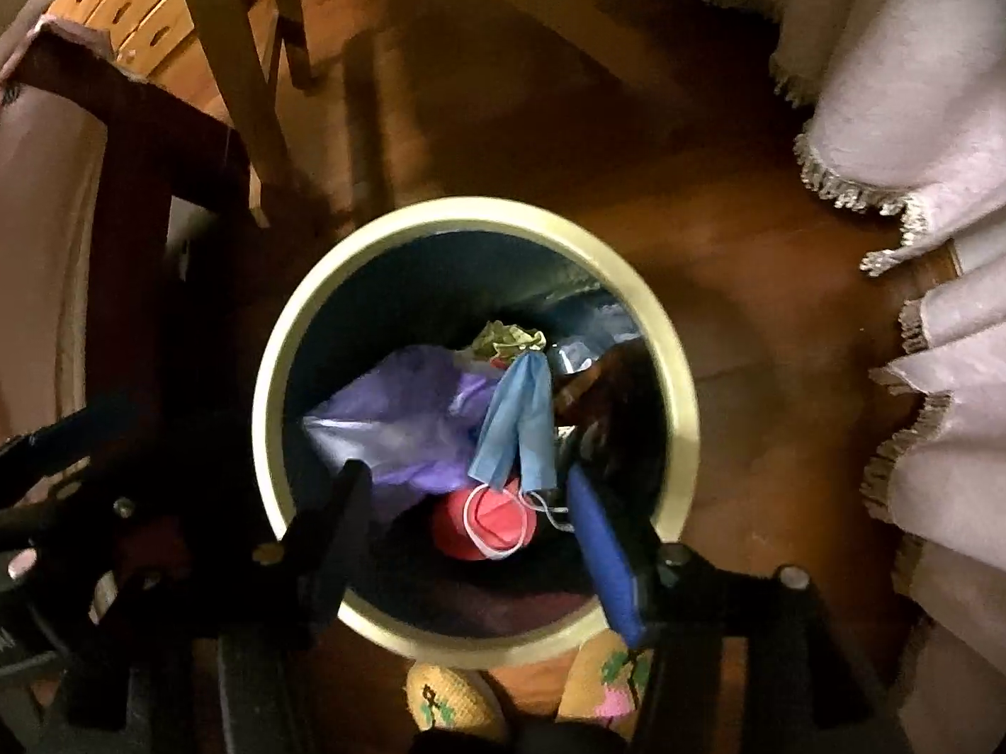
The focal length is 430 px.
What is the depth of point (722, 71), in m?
0.357
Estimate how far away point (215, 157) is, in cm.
56.4
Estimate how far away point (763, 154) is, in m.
0.342
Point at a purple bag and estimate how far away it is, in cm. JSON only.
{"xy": [410, 417], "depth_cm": 27.3}
